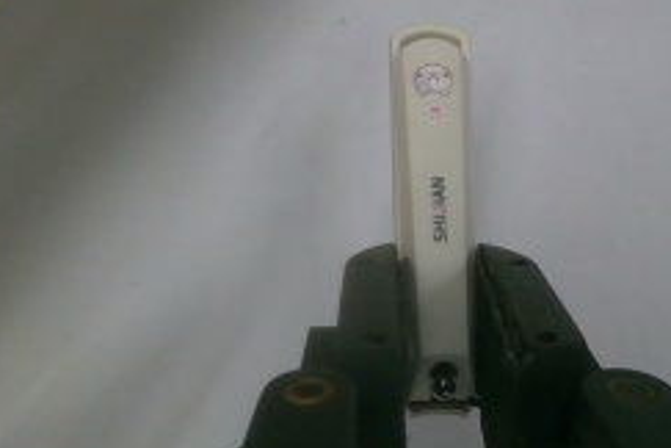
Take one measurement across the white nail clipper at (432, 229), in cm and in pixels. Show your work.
Real span ≈ 6.0 cm
Endpoints: (429, 26), (435, 407)
Span in pixels = √((435 − 429)² + (407 − 26)²) = 381 px
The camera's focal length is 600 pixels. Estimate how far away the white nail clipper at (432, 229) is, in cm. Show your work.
Depth = focal length × real span ÷ span in pixels = 600 × 6.0 ÷ 381 = 9.4 cm
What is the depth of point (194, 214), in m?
0.145
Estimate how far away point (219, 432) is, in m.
0.133
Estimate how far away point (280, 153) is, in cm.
15.1
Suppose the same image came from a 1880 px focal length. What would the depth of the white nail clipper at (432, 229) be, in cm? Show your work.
Depth = focal length × real span ÷ span in pixels = 1880 × 6.0 ÷ 381 = 29.6 cm
